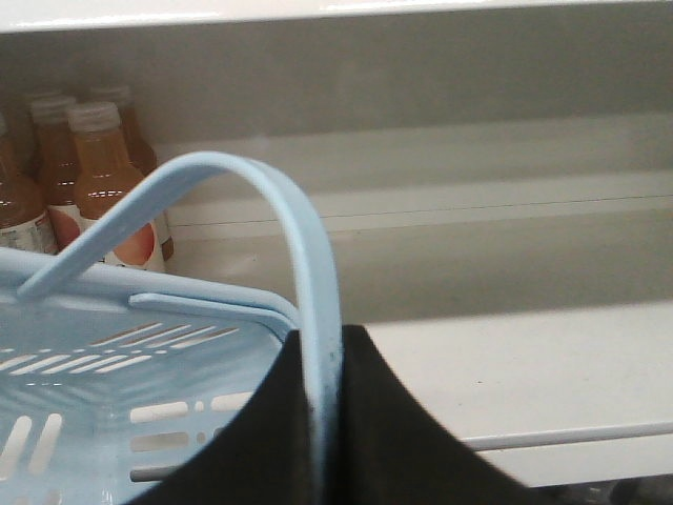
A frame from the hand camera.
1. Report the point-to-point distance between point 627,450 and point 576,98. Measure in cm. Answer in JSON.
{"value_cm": 41.3}
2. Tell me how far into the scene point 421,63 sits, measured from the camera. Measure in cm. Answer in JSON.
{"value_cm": 59.4}
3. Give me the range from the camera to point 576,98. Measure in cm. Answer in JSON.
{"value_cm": 62.1}
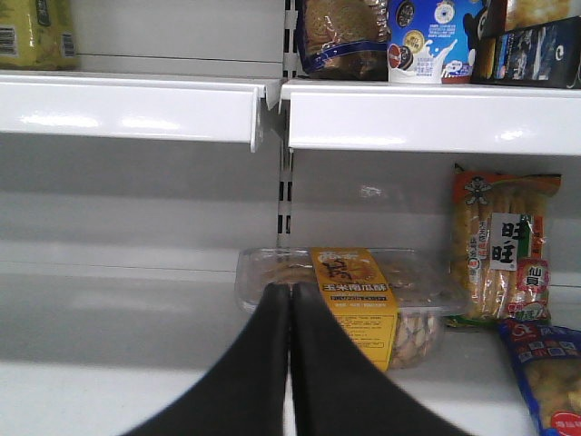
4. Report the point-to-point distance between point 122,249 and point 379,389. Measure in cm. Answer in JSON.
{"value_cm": 65.2}
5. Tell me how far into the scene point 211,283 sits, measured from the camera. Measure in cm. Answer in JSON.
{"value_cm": 66.4}
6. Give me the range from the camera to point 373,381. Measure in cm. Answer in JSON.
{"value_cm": 7.3}
